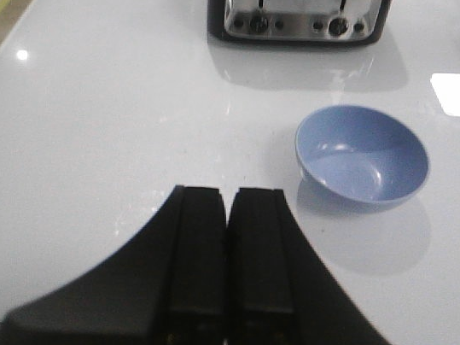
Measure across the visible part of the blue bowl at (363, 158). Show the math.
Real size ≈ 13.2 cm
Opposite edges: (297, 132), (425, 179)
Size in the image = √((425 − 297)² + (179 − 132)²) = 136 px
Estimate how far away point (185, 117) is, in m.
0.53
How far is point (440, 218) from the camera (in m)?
0.44
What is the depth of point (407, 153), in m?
0.45
